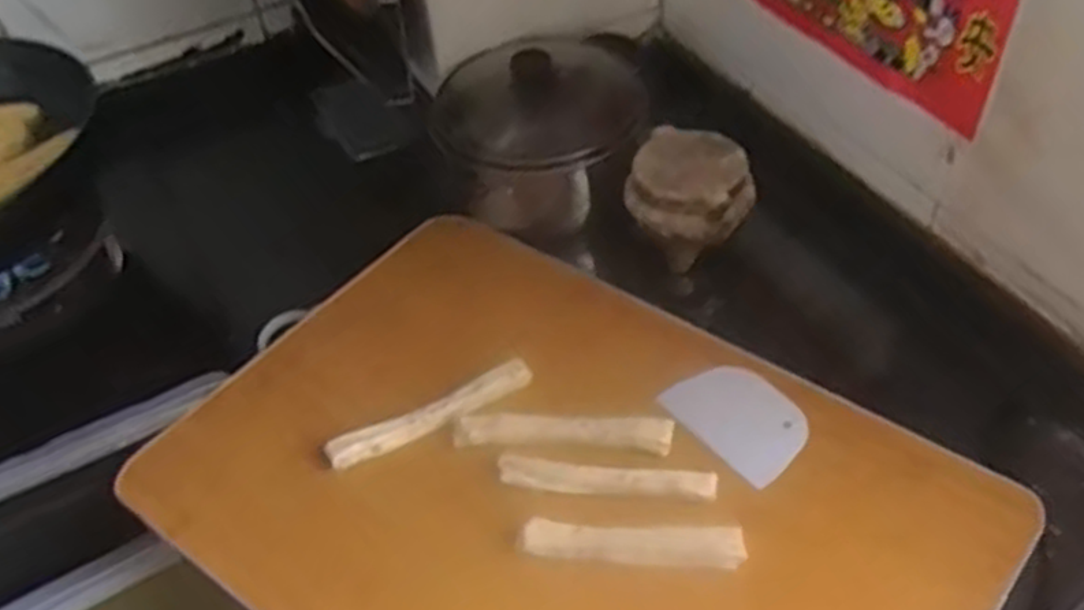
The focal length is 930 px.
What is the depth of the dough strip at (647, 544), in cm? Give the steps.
Endpoints: (518, 539), (747, 548)
True size ≈ 16.0 cm
Apparent size = sqrt((747 - 518)^2 + (548 - 539)^2) = 229 px
Distance = focal length * true size / apparent size = 930 * 16.0 / 229 = 65.0 cm
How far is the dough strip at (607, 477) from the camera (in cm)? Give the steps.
Endpoints: (497, 470), (717, 490)
True size ≈ 16.1 cm
Apparent size = sqrt((717 - 497)^2 + (490 - 470)^2) = 221 px
Distance = focal length * true size / apparent size = 930 * 16.1 / 221 = 67.8 cm
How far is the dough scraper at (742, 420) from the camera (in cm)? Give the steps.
Endpoints: (678, 381), (784, 471)
True size ≈ 10.8 cm
Apparent size = sqrt((784 - 678)^2 + (471 - 381)^2) = 139 px
Distance = focal length * true size / apparent size = 930 * 10.8 / 139 = 72.3 cm
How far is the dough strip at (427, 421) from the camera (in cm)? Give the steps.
Endpoints: (327, 461), (530, 371)
True size ≈ 17.4 cm
Apparent size = sqrt((530 - 327)^2 + (461 - 371)^2) = 222 px
Distance = focal length * true size / apparent size = 930 * 17.4 / 222 = 72.9 cm
